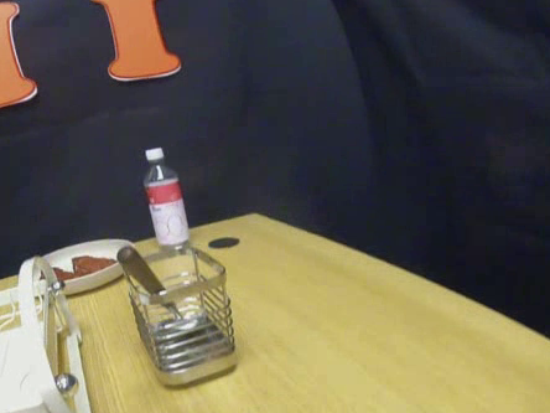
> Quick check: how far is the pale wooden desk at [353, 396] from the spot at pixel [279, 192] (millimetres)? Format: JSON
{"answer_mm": 687}
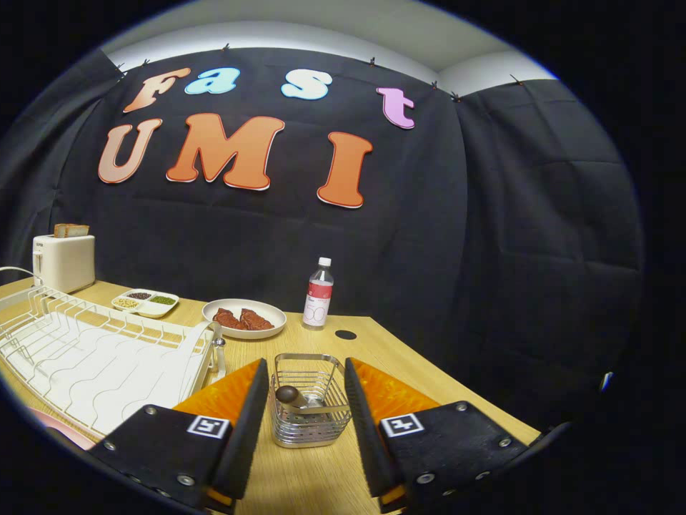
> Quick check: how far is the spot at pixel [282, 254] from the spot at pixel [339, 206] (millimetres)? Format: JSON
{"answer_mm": 241}
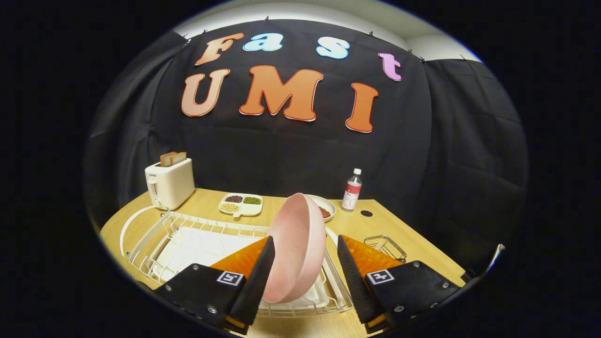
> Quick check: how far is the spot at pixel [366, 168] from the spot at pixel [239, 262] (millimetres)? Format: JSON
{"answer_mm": 741}
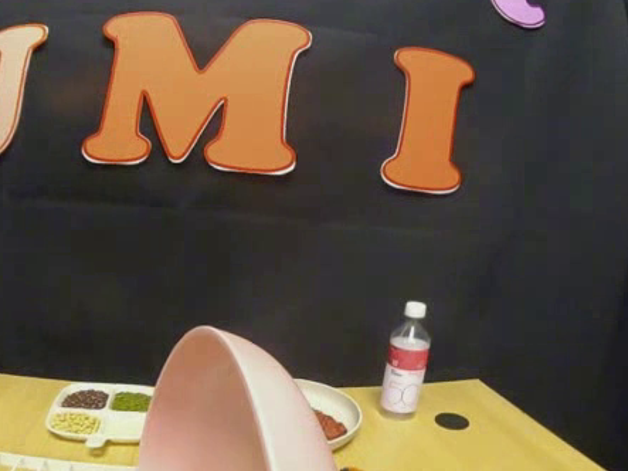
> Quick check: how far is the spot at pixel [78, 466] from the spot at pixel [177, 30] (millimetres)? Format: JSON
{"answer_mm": 713}
